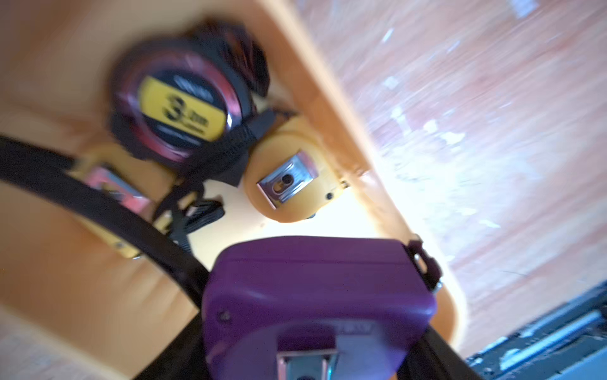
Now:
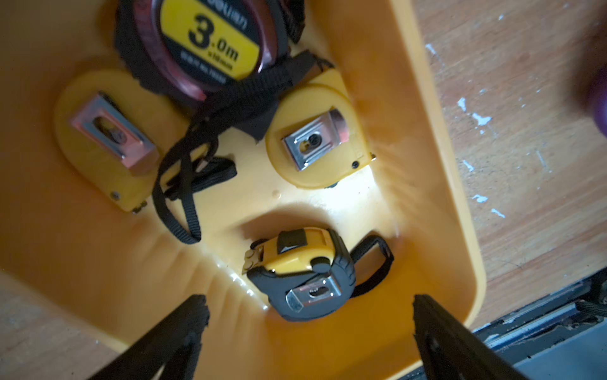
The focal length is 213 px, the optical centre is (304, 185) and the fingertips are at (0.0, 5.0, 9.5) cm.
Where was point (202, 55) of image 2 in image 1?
[178, 126]
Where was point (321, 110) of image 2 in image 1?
[290, 153]
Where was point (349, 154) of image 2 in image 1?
[322, 187]
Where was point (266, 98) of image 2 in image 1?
[235, 153]
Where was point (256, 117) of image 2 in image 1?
[229, 168]
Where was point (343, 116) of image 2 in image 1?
[311, 156]
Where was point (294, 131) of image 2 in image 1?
[267, 175]
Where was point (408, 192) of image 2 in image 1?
[384, 217]
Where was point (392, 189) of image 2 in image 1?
[373, 213]
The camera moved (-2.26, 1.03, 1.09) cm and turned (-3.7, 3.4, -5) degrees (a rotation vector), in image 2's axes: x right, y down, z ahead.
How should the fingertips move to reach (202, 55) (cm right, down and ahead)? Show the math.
Match in image 1: (178, 126)
Lens distortion: small, but non-square pixels can throw off triangulation
Estimated depth ~ 8.4 cm
Right of the camera ~ -4.1 cm
Down from the camera ~ -4.8 cm
From the fingertips = (right, down, depth) - fingertips = (-4.1, -4.8, 8.4) - (0.0, 5.0, 9.5) = (-4.1, -9.8, -1.1) cm
Between the fingers? no
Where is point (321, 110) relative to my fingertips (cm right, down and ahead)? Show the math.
Match in image 1: (290, 153)
Lens distortion: small
With the camera's turn undone = (290, 153) rotated by (3.7, -3.4, 5) degrees = (281, 137)
Shift in x = 281 - 321 = -40 px
Pixels from centre = 281 - 304 = -23 px
Depth = (focal length * move right - pixels from centre * move ahead) / shift = (213 * (-2.26) - (-23) * 1.09) / (-40) = (-481.38 - (-25.07)) / (-40) = -456.31 / (-40) = 11.4 cm
Right of the camera ~ 0.9 cm
Down from the camera ~ -3.8 cm
From the fingertips = (right, down, depth) - fingertips = (0.9, -3.8, 11.4) - (0.0, 5.0, 9.5) = (0.9, -8.8, 1.9) cm
Between the fingers? no
